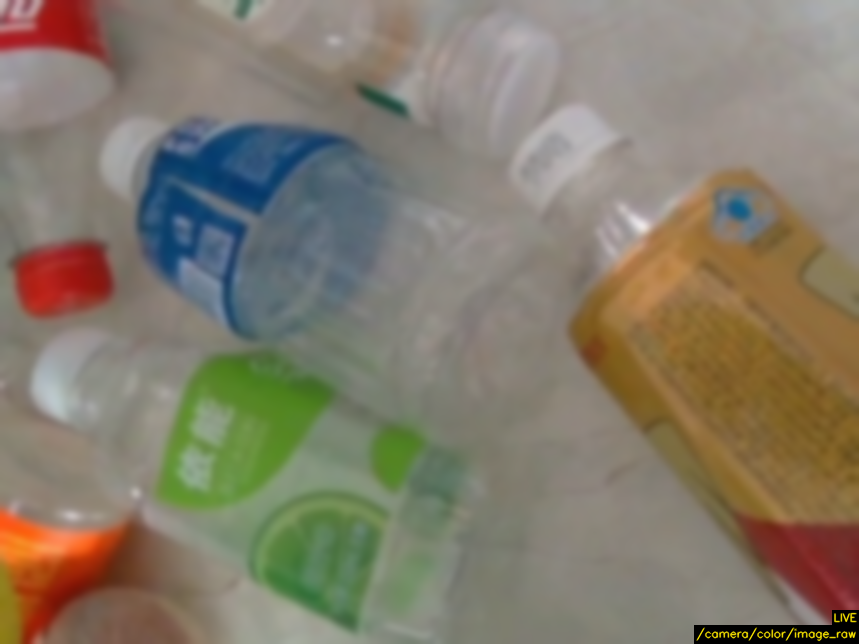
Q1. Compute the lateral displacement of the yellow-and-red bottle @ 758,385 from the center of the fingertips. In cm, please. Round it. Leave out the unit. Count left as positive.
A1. -7

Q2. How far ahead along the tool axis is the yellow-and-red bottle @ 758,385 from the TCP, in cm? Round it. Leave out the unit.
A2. 10

